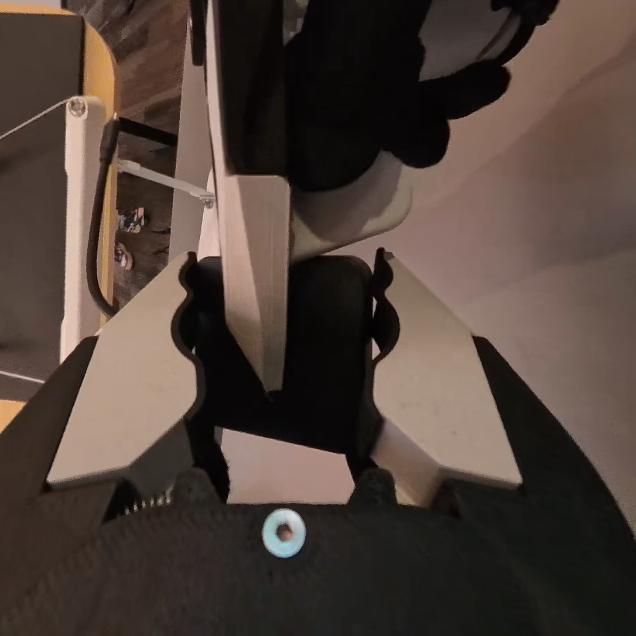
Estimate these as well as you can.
Q1. I need to know: is the spot at (602, 65) over 40 cm from the camera? Yes or no?
A1. No.

Q2. Say the depth of the spot at (514, 429). (in centimeters)
A2. 7.3 cm.

Q3. distance the spot at (60, 310) and the spot at (391, 31)
(in centimeters)
A3. 27.8 cm.

Q4. Measure how far the spot at (602, 65) and the spot at (55, 138) are from each other. (in centimeters)
A4. 33.7 cm.

Q5. distance camera the spot at (60, 310)
(in centimeters)
A5. 24.7 cm.

Q6. Give an estimate of the distance between the spot at (199, 234) and the spot at (476, 390). (in centimeters)
A6. 43.3 cm.

Q7. Work out how far the spot at (476, 390) is from the camera's viewpoint. (in centimeters)
A7. 8.0 cm.

Q8. Depth of the spot at (391, 31) from the viewer? (in centimeters)
A8. 7.4 cm.

